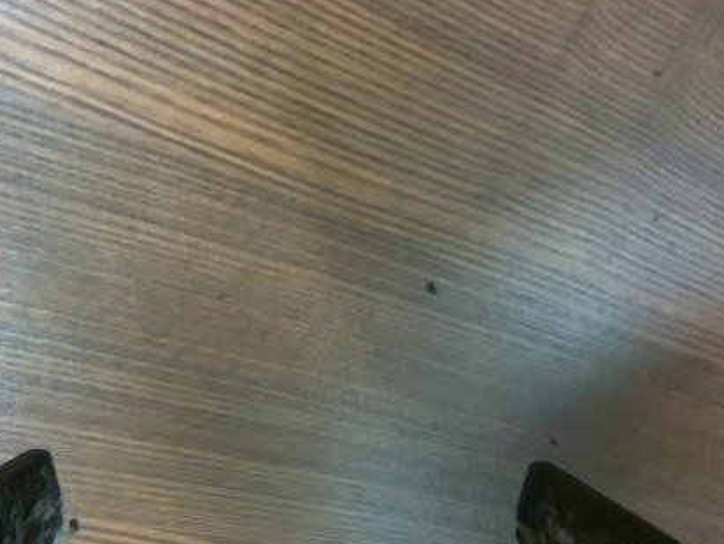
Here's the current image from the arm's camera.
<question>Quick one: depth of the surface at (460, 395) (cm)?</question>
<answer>19.3</answer>
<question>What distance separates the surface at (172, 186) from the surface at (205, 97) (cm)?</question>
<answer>2.4</answer>
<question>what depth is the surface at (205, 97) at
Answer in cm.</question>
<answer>13.9</answer>
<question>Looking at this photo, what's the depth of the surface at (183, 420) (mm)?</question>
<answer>167</answer>
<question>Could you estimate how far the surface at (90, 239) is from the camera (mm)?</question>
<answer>142</answer>
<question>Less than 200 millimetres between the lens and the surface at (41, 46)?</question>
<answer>yes</answer>
